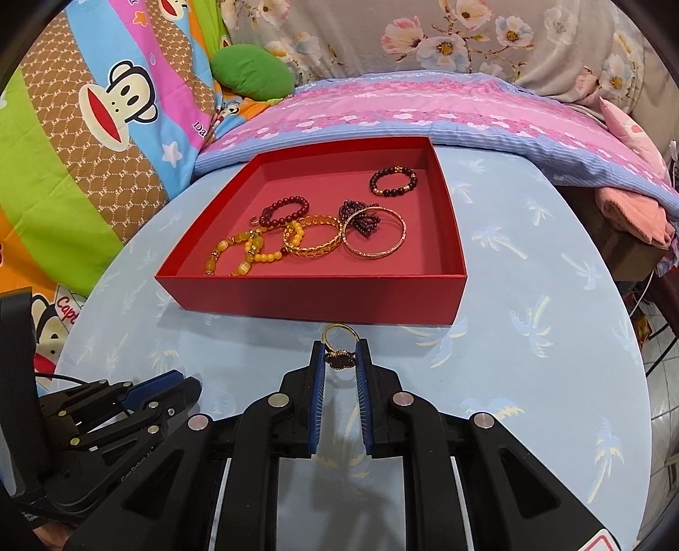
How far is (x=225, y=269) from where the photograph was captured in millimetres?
247

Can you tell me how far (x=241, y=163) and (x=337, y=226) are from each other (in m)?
0.353

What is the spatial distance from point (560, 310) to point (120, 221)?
592mm

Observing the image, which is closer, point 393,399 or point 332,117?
point 393,399

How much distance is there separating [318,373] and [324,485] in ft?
0.272

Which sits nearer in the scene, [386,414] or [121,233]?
[386,414]

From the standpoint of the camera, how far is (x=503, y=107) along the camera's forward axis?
44.9cm

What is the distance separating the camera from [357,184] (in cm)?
30.7

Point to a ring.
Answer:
[339, 344]

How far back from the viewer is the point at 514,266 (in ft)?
0.609

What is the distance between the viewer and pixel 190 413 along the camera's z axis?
0.154m

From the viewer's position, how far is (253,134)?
49.0 cm

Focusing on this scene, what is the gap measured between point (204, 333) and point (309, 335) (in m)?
0.097

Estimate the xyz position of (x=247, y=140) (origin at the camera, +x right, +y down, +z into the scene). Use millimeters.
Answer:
(-194, -301, 463)

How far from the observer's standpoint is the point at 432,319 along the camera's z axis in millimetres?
163

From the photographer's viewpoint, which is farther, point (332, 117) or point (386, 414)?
point (332, 117)

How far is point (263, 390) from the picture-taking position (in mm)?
161

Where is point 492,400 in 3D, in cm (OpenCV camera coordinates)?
(9.1, 6.9, 12.7)
